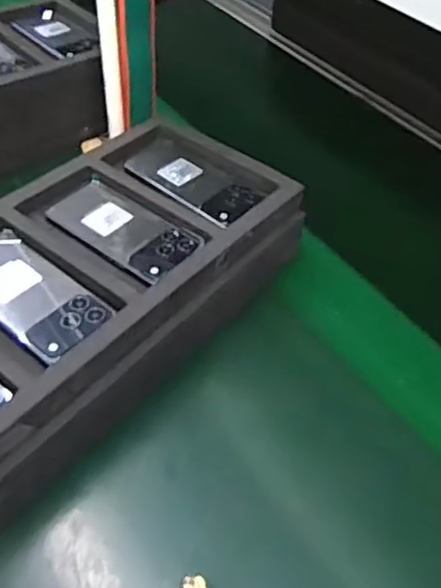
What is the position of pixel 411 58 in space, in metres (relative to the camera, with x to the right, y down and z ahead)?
(0.312, -0.385, 1.005)

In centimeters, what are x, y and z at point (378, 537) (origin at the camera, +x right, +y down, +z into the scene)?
(13.1, 20.0, 55.9)

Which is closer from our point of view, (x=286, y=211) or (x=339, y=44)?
(x=286, y=211)

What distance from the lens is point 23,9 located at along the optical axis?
0.86 m

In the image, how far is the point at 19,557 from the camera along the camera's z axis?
525mm

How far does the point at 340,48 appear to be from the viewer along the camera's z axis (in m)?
1.07

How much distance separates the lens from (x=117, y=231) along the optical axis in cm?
61.9

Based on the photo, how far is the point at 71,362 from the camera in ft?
1.67

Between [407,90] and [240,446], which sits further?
[407,90]

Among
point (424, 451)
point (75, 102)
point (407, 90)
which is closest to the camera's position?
point (424, 451)

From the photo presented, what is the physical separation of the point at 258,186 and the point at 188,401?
0.741 ft

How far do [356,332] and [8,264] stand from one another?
33.1 centimetres

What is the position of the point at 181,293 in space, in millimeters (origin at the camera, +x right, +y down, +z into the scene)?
(-34, -2, 570)

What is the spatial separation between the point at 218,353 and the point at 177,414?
6.5 centimetres

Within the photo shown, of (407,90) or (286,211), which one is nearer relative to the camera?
(286,211)

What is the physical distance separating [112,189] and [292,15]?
0.62 metres

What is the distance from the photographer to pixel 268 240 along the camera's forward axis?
635mm

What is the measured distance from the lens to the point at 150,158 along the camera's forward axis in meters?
0.69

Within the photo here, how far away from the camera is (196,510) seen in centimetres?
58.2

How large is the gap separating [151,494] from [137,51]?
460 mm

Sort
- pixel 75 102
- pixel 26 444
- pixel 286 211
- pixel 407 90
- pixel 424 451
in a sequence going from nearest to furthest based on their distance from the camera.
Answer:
pixel 26 444 → pixel 424 451 → pixel 286 211 → pixel 75 102 → pixel 407 90

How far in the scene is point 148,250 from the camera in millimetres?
596

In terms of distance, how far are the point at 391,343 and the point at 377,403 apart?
0.201 ft
